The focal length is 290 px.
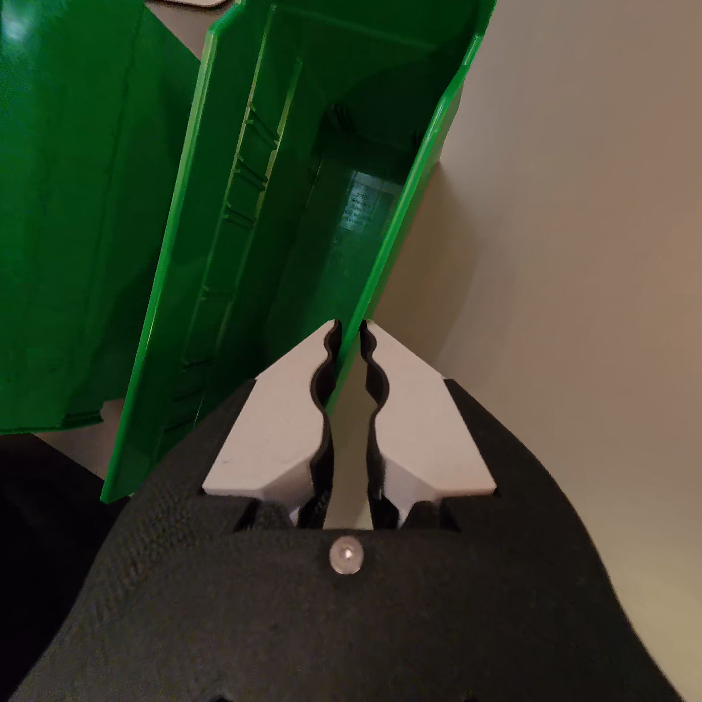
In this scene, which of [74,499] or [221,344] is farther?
[74,499]

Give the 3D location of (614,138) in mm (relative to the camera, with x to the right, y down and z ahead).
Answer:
(151, -122, 169)

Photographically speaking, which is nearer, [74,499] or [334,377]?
[334,377]

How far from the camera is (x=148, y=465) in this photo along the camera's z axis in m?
0.185

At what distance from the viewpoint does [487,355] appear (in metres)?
0.202

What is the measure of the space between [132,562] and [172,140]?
0.239 meters

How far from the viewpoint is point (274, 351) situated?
0.244 metres

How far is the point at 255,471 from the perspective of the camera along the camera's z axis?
0.067 meters

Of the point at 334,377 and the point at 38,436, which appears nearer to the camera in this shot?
the point at 334,377

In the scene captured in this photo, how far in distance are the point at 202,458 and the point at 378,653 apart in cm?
5.1

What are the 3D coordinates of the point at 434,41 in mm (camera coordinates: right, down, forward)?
(35, -129, 122)

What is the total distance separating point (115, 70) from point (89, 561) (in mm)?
402

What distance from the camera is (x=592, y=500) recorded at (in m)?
0.195

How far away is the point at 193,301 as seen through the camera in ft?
0.538

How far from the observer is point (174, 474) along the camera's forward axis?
2.59 inches

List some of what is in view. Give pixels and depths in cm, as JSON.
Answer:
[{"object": "pale label", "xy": [366, 207], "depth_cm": 21.0}]

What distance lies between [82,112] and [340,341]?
174 mm

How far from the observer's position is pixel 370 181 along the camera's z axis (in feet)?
0.680
